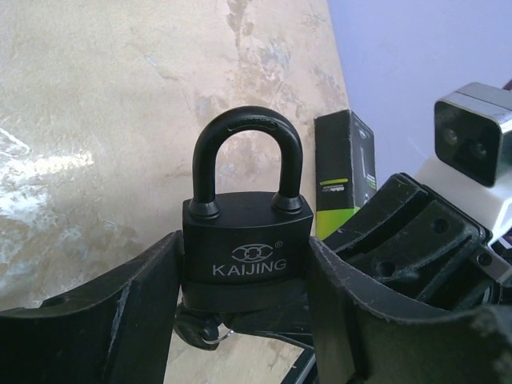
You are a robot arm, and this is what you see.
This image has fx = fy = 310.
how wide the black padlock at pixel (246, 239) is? Roughly 5.5 centimetres
